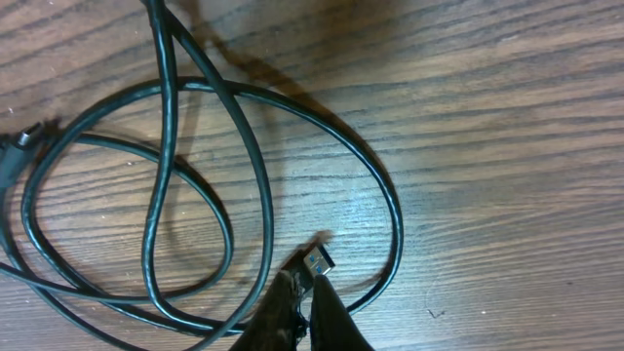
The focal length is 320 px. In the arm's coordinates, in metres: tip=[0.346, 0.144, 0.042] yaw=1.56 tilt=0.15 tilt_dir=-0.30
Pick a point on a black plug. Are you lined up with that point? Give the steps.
Black plug: pixel (22, 144)
Where the gripper would land: (314, 194)
Gap right in the picture ≈ -0.116 m
Gap up in the picture ≈ 0.024 m
Picture right, in the arm's axes = (cos(yaw), sin(yaw)) = (cos(1.56), sin(1.56)) = (0.011, 1.000)
Picture up, in the arm's axes = (-sin(yaw), cos(yaw)) = (-1.000, 0.011)
Move = gap right · picture right + gap up · picture up = -0.116 · (0.011, 1.000) + 0.024 · (-1.000, 0.011) = (-0.025, -0.116) m
New position = tip + move = (0.346, 0.144) + (-0.025, -0.116) = (0.321, 0.028) m
Distance to move = √((-0.025)² + (-0.116)²) = 0.119 m
Lined up (within 0.02 m)? 0.119 ≥ 0.02, so no
